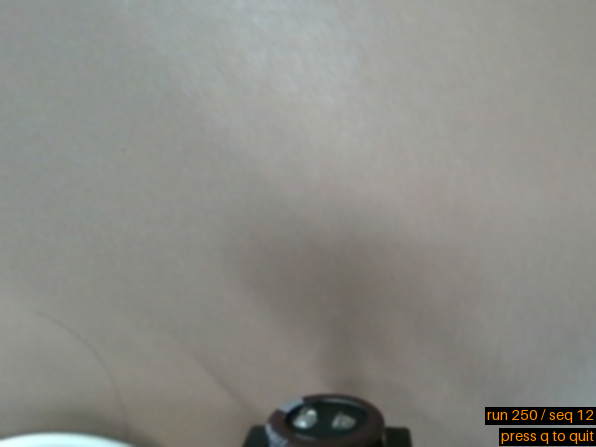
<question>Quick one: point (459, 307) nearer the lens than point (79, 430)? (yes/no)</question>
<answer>yes</answer>
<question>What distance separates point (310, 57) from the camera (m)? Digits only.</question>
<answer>0.176</answer>
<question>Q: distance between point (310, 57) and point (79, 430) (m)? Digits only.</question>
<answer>0.154</answer>
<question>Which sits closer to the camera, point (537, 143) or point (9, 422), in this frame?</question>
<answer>point (537, 143)</answer>
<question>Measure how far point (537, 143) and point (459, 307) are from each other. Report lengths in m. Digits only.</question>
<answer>0.058</answer>
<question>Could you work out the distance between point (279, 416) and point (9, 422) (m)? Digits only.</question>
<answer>0.124</answer>
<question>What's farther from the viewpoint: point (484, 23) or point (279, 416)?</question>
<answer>point (484, 23)</answer>
